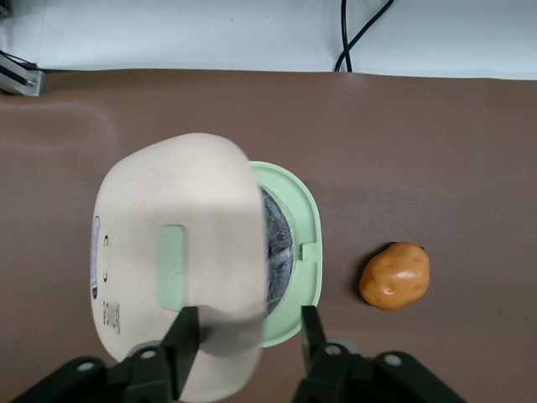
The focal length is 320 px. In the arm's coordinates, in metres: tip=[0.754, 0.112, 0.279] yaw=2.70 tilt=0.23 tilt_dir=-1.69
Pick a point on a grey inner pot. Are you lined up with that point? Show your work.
Grey inner pot: at (280, 245)
Going straight down, the gripper lands at: (252, 313)
Offset right in the image ≈ 0.008 m
Offset up in the image ≈ 0.027 m
Image right, in the arm's axes = (cos(yaw), sin(yaw)) = (cos(2.70), sin(2.70)) = (-0.904, 0.427)
Image up, in the arm's axes = (-sin(yaw), cos(yaw)) = (-0.427, -0.904)
Move = offset right * image right + offset up * image up = 0.008 * (-0.904, 0.427) + 0.027 * (-0.427, -0.904) = (-0.019, -0.021) m
New position = tip + move = (0.754, 0.112) + (-0.019, -0.021) = (0.735, 0.091) m
Length of the move = sqrt((-0.019)^2 + (-0.021)^2) = 0.028 m
Lined up (within 0.02 m)? 0.028 >= 0.02, so no
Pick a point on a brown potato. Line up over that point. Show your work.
Brown potato: at (394, 280)
Going straight down, the gripper lands at: (252, 313)
Offset right in the image ≈ 0.131 m
Offset up in the image ≈ -0.020 m (measured in the arm's xy plane; from this camera angle, the point appears above the landing spot)
Image right, in the arm's axes = (cos(yaw), sin(yaw)) = (cos(2.70), sin(2.70)) = (-0.904, 0.427)
Image up, in the arm's axes = (-sin(yaw), cos(yaw)) = (-0.427, -0.904)
Move = offset right * image right + offset up * image up = 0.131 * (-0.904, 0.427) + (-0.020) * (-0.427, -0.904) = (-0.110, 0.074) m
New position = tip + move = (0.754, 0.112) + (-0.110, 0.074) = (0.644, 0.186) m
Length of the move = sqrt((-0.110)^2 + 0.074^2) = 0.133 m
Lined up before moving (within 0.02 m)? 0.133 >= 0.02, so no
